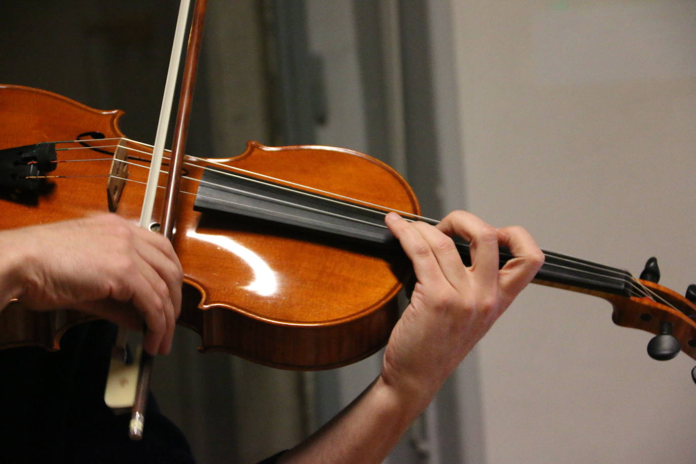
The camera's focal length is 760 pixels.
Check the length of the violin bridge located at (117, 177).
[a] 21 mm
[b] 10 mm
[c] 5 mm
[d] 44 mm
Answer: d
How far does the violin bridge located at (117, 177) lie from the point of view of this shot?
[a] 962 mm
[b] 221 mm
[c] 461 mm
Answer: c
